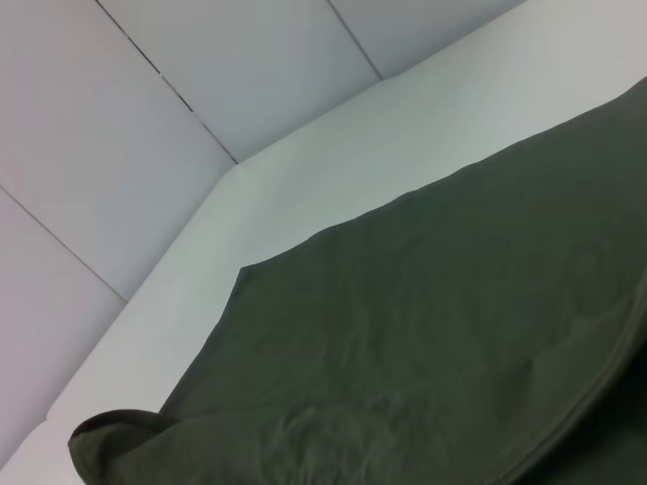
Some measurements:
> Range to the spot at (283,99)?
1118 mm
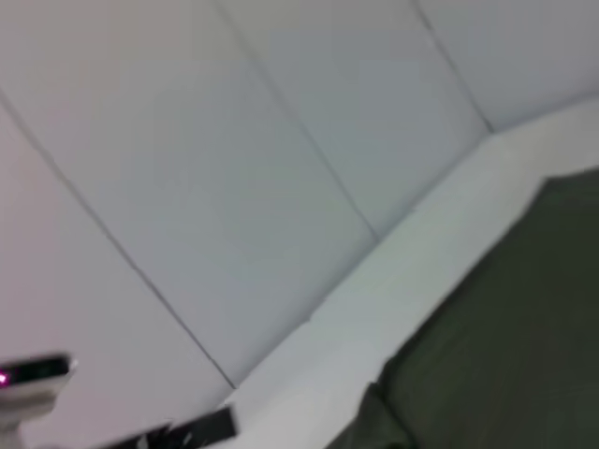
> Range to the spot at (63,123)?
832 mm
